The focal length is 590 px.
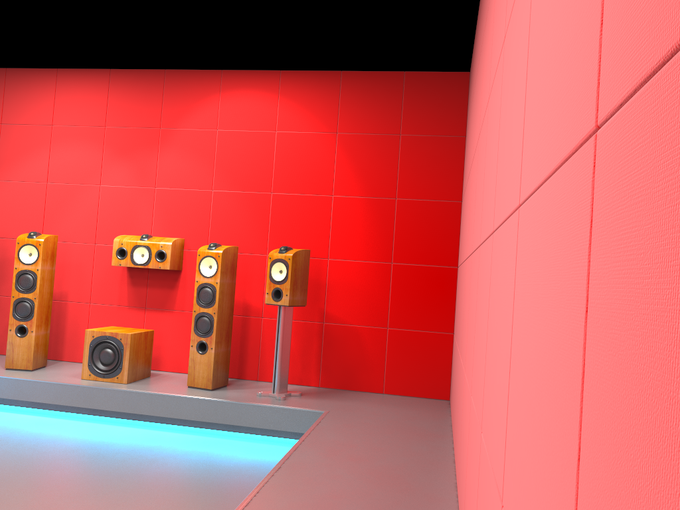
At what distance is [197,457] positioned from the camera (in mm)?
3465

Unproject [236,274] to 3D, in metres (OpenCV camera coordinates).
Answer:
(-0.78, 0.15, 4.39)

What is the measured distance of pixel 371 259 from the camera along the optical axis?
14.9 feet

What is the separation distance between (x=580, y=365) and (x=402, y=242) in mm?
4028

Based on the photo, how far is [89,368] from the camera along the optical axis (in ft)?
13.9

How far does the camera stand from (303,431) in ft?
12.4

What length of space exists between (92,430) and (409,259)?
8.24 feet

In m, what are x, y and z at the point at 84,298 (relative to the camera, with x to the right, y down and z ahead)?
(-2.14, 0.37, 4.94)

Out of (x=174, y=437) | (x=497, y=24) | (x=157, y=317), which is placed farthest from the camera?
(x=157, y=317)

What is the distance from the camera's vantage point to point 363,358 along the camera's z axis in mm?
4528

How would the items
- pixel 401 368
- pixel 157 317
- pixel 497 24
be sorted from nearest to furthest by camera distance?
pixel 497 24 < pixel 401 368 < pixel 157 317

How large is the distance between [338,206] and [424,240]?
2.36ft

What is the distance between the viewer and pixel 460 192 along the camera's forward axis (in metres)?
4.47

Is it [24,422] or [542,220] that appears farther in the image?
[24,422]

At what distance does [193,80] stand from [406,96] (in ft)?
5.81

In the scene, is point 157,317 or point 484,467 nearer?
point 484,467

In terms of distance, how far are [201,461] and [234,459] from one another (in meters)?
0.19

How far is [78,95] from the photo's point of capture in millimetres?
5052

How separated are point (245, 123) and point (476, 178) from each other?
9.01 ft

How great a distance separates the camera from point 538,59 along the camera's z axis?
882mm

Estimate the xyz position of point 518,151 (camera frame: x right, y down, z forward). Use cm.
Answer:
(32, -19, 106)

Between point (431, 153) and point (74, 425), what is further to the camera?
point (431, 153)

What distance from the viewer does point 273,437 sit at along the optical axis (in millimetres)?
3983
